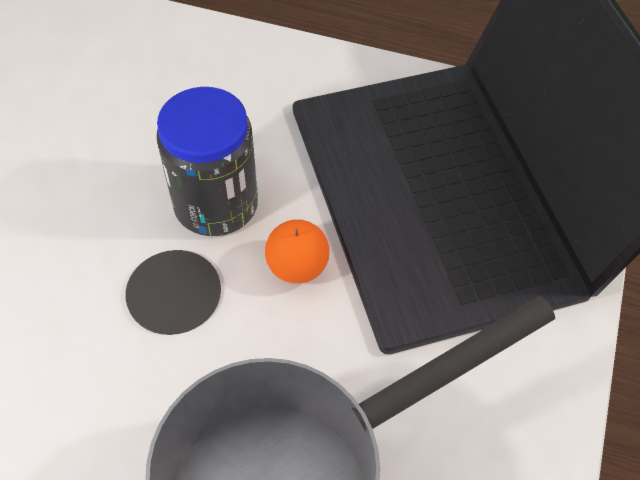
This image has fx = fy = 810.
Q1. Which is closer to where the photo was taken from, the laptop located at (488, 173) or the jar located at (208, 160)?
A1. the jar

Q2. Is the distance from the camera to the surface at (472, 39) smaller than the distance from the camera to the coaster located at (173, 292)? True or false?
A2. false

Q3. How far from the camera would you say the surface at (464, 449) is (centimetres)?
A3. 69.6 cm, roughly.

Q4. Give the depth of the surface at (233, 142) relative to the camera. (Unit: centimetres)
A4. It's 70.8 cm away.

